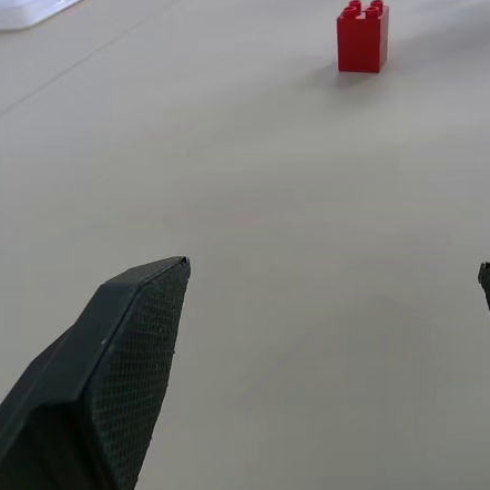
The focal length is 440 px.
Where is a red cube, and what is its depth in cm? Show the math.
Pixel: (363, 36)
Edges: (337, 36), (387, 36)
Apparent size = 387 - 337 = 50 px
True size ≈ 3.6 cm
Depth = focal length * true size / apparent size = 440 * 3.6 / 50 = 31.7 cm
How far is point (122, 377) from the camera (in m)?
0.065
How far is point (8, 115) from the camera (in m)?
0.357
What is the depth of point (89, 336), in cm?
6.4
